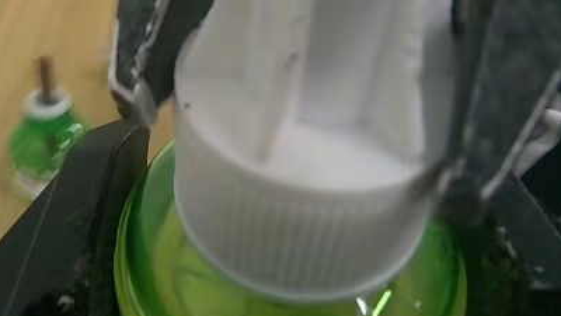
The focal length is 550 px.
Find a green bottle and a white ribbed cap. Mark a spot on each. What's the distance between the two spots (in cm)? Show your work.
Green bottle: at (49, 128), depth ≈ 28.3 cm
White ribbed cap: at (265, 159), depth ≈ 5.2 cm
Offset in the image plane ≈ 9.1 cm
Depth offset = 28.3 − 5.2 = 23.1 cm
Total distance = √(offset in the image plane² + depth offset²) = √(9.1² + 23.1²) = 24.8 cm
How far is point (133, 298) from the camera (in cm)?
6.3
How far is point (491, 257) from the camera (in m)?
0.063
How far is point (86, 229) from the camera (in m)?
0.062
